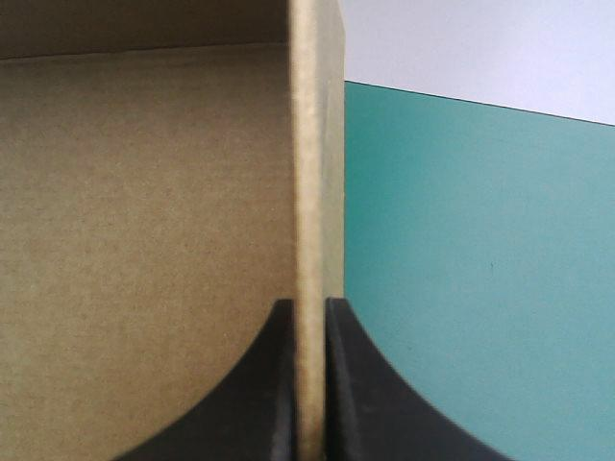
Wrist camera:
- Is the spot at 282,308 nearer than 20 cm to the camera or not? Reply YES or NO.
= YES
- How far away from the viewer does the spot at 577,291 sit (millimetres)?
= 459
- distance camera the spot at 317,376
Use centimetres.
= 9.2
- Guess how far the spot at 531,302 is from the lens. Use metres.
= 0.461
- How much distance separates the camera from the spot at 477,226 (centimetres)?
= 51.3
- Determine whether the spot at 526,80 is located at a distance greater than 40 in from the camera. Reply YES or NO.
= NO
